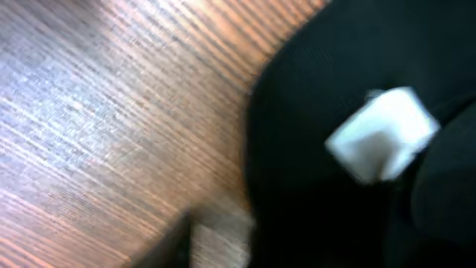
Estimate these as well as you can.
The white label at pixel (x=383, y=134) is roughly 35 mm across.
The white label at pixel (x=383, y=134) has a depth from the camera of 86 mm.
